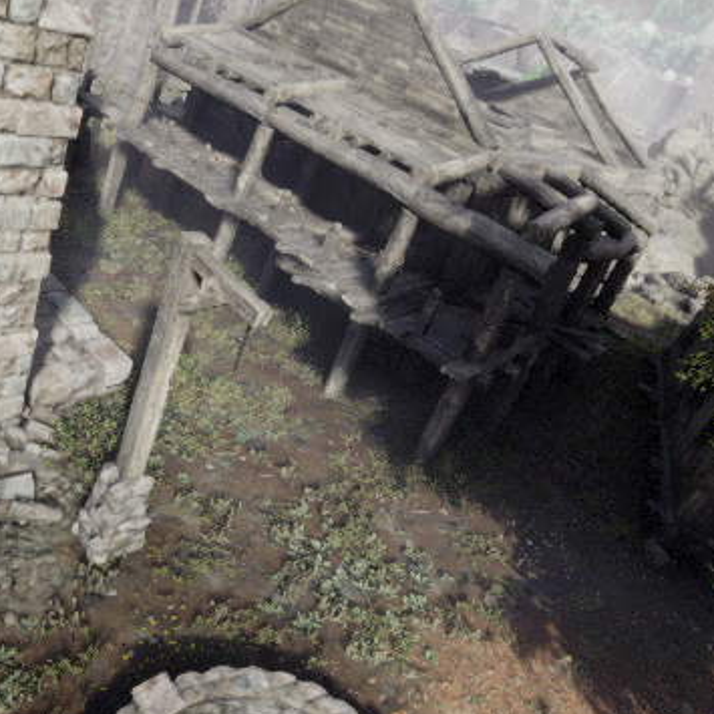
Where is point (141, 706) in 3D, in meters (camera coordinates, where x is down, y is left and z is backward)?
(3.63, 2.28, -7.03)

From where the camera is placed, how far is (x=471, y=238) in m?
11.7

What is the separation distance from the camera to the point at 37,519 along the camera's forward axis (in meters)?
9.08

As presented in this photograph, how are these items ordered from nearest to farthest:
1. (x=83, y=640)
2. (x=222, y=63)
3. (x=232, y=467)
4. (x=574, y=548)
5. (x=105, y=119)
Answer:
(x=83, y=640) → (x=232, y=467) → (x=574, y=548) → (x=222, y=63) → (x=105, y=119)

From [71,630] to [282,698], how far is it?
105 inches

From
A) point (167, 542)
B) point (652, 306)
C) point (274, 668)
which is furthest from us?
point (652, 306)

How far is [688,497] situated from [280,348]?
8.79 metres

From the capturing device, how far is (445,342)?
41.0ft

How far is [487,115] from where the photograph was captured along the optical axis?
2263cm

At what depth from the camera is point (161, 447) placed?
36.5 feet

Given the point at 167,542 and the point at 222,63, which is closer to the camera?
the point at 167,542

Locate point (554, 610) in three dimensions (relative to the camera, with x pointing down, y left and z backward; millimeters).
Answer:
(3997, -3122, -11143)

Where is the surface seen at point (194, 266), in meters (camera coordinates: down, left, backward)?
(-1.03, 1.82, -6.96)

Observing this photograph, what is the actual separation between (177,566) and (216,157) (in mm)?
9540

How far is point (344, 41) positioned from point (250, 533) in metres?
11.7

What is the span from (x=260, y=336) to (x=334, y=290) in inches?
107

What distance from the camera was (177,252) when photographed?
23.2ft

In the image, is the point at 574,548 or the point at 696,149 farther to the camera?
the point at 696,149

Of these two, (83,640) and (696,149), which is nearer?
(83,640)

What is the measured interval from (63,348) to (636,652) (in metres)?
10.7

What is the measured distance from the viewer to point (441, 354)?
12252 mm

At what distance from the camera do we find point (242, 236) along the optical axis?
1755 cm

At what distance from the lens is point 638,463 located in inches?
634
